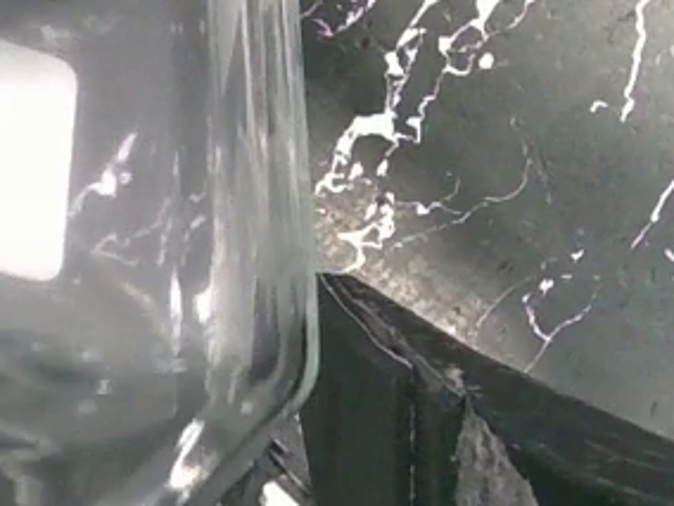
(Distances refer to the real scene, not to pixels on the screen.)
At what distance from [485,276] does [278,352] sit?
231mm

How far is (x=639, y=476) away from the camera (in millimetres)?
82

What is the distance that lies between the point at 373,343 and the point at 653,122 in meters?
0.242

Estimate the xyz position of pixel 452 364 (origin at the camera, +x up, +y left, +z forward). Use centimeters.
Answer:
(-1.1, -1.1, 11.1)

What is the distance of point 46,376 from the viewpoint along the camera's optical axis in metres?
0.112

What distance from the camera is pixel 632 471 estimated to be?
0.085 m

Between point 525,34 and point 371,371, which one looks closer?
point 371,371

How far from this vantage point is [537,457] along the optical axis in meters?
0.087

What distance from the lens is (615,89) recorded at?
13.34 inches

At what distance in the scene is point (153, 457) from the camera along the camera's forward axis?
0.403 ft

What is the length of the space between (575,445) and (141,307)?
0.158 ft

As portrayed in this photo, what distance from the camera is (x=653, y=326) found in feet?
1.148

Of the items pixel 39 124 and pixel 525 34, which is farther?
pixel 525 34

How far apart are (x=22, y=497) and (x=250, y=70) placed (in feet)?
0.195

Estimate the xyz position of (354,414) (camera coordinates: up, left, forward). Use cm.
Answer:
(-1.9, -0.1, 12.7)

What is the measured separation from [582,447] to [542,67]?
265 mm

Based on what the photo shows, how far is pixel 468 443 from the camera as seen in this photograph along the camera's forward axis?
0.094m

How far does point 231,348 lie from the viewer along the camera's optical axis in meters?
0.123

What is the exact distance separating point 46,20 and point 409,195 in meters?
0.246

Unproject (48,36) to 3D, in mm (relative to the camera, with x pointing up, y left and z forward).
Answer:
(25, 34, 116)
